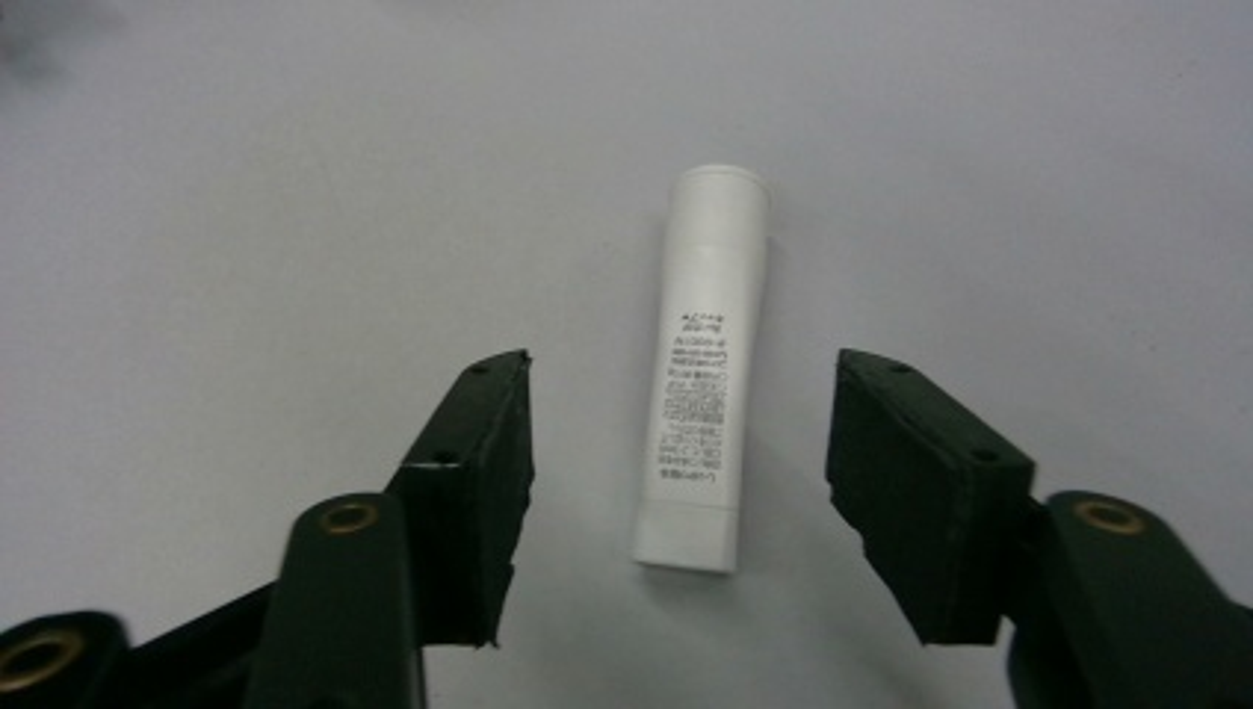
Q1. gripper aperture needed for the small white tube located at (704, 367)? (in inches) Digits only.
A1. 0.8

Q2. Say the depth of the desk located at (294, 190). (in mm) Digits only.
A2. 195

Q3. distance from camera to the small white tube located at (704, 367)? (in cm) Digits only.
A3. 13.3

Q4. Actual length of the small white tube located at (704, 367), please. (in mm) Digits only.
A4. 87

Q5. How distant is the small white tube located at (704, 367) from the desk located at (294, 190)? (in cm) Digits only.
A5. 14.2

